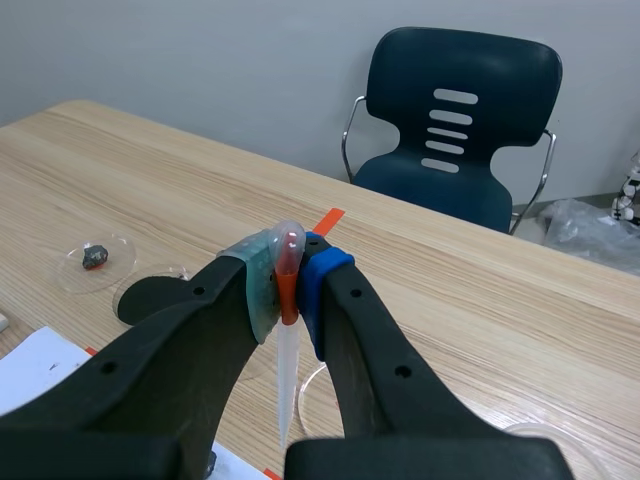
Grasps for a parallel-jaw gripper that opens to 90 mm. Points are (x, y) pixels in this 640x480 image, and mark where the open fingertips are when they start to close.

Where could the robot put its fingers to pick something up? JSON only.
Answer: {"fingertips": [[82, 266], [113, 247]]}

